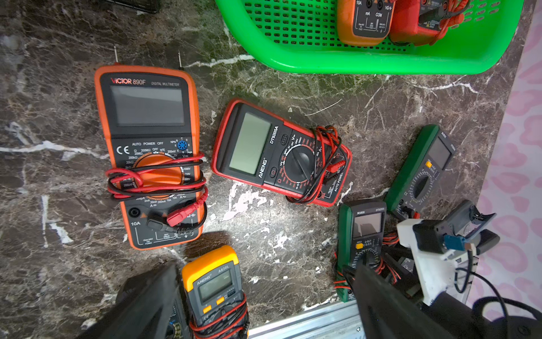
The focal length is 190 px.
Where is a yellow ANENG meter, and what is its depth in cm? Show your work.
Position in the image: (211, 276)
Edge pixels: (187, 299), (242, 290)
Size in pixels = sqrt((242 - 187)**2 + (299 - 290)**2) = 56 px
True size ~ 7.0 cm
Distance = focal length * true size / size in pixels = 190 * 7.0 / 56 = 23.8 cm
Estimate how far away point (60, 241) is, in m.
0.203
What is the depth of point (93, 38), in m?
0.179
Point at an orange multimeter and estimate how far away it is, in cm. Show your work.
Position in the image: (145, 98)
Edge pixels: (142, 66), (165, 246)
Size in pixels = sqrt((165 - 142)**2 + (246 - 66)**2) = 181 px
True size ~ 16.6 cm
Distance = focal length * true size / size in pixels = 190 * 16.6 / 181 = 17.4 cm
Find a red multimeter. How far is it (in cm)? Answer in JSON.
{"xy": [266, 153], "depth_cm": 22.7}
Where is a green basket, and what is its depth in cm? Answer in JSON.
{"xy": [284, 31], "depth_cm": 22.9}
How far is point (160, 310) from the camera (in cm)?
8.0
